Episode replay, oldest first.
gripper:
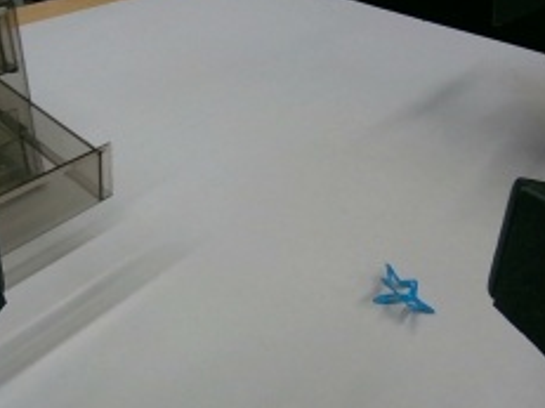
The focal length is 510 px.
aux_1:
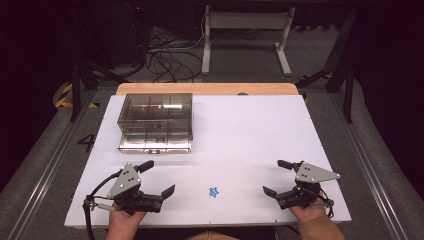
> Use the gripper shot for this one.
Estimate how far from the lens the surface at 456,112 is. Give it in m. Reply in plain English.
The surface at 456,112 sits about 0.427 m away.
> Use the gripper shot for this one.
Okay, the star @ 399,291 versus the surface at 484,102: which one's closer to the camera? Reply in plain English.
The star @ 399,291.
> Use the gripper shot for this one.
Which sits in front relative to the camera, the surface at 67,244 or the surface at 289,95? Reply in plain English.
The surface at 67,244 is closest.
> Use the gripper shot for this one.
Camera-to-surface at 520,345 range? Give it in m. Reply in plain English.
Approximately 0.246 m.
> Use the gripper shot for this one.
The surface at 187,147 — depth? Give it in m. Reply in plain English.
Estimated at 0.342 m.
